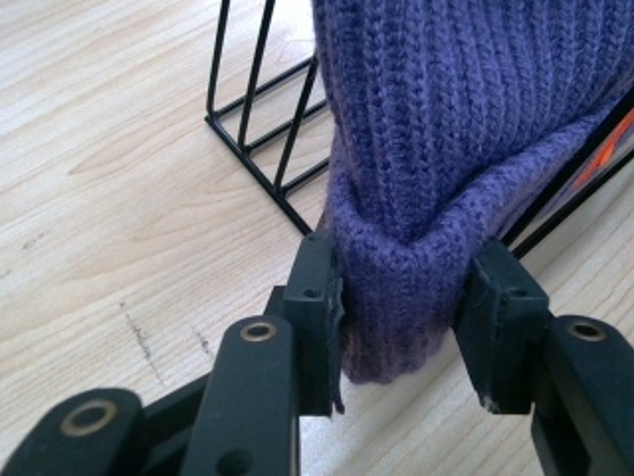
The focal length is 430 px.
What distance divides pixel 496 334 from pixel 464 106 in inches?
1.58

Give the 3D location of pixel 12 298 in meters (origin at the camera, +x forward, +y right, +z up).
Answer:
(0.199, -0.133, -0.027)

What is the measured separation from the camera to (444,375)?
0.550ft

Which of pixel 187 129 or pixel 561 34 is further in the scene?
pixel 187 129

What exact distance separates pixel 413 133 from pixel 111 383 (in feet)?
0.536

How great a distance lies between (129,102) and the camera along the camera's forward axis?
24.6cm

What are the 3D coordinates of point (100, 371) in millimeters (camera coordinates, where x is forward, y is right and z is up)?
(182, -88, -54)

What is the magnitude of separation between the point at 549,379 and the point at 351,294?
0.123 ft

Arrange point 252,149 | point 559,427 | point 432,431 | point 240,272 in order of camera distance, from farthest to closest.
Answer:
point 252,149, point 240,272, point 432,431, point 559,427

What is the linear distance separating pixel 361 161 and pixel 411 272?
22mm

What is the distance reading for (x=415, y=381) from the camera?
0.168 m

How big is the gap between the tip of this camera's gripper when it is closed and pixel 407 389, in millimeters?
78

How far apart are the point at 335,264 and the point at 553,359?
0.042 m

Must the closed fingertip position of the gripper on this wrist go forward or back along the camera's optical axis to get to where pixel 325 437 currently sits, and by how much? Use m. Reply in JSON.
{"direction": "forward", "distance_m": 0.050}

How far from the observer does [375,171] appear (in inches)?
3.03

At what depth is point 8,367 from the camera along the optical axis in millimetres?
186

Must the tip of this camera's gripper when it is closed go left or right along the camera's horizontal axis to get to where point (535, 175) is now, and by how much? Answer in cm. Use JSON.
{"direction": "right", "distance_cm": 2.5}

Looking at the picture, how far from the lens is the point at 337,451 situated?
160 millimetres

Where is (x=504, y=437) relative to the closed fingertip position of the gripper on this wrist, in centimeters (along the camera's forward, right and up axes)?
(4.4, 5.1, -6.8)

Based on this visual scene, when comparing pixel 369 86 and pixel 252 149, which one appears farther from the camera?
pixel 252 149

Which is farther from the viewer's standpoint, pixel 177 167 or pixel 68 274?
pixel 177 167

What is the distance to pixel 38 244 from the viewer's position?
0.690ft

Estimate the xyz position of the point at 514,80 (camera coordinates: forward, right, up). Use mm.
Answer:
(76, 36, 29)

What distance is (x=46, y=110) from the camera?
0.248 meters

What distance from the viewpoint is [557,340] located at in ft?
0.207

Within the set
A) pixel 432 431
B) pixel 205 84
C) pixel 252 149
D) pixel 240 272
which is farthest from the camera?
pixel 205 84

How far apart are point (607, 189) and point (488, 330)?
0.564ft
